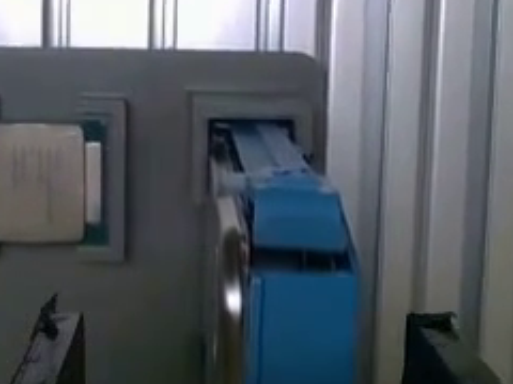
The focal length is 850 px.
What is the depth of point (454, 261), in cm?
31.7
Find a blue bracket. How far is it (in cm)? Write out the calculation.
Location: (302, 263)
Endpoints: (251, 269), (355, 258)
Size in the image = √((355 - 251)² + (269 - 258)²) = 105 px
Real size ≈ 2.1 cm
Distance = focal length · real size / size in the image = 850 · 2.1 / 105 = 17.0 cm
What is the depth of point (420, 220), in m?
0.318
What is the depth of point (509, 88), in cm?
31.5
